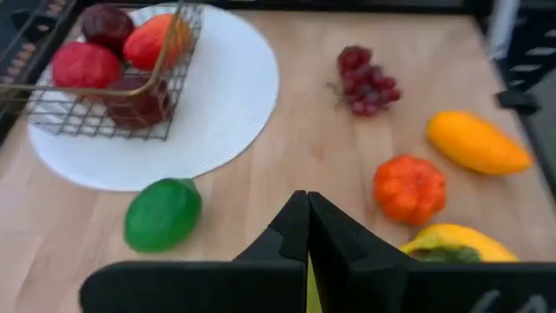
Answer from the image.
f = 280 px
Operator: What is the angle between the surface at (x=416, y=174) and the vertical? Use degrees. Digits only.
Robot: 86
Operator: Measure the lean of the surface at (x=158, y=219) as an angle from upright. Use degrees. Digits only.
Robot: 75
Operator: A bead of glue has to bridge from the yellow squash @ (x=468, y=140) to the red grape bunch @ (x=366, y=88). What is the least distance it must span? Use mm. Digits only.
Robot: 51
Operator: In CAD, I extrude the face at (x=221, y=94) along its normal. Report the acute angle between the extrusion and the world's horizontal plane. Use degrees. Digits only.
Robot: 89
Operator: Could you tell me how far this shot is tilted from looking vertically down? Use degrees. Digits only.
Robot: 29
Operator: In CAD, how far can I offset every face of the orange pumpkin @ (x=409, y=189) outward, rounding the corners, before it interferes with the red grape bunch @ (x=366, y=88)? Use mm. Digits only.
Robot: 94
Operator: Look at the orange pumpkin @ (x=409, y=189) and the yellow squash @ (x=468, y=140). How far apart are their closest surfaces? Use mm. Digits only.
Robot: 64
